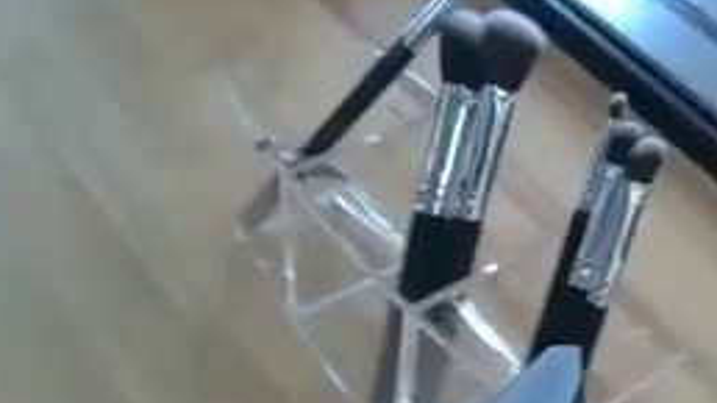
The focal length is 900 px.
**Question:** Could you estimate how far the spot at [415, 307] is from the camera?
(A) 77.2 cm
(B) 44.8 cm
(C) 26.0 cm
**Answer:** C

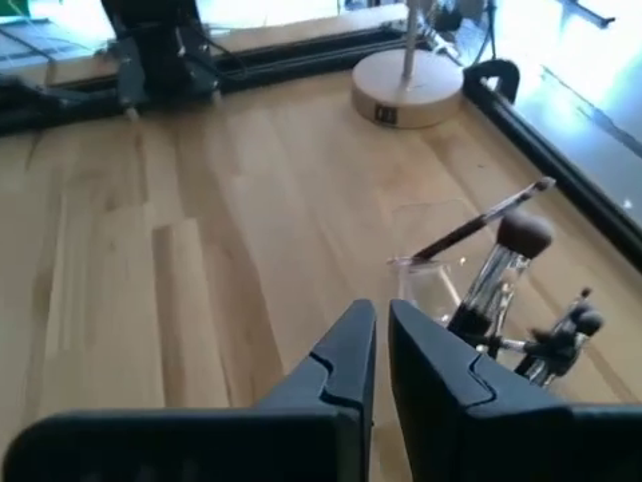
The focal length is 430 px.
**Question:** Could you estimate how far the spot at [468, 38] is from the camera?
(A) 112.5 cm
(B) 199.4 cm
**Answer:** B

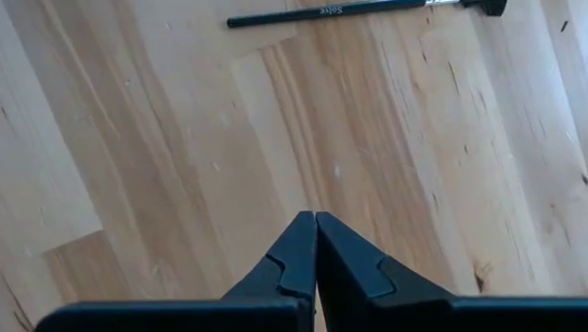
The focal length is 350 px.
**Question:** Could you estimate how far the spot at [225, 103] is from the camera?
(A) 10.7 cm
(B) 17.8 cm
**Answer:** B

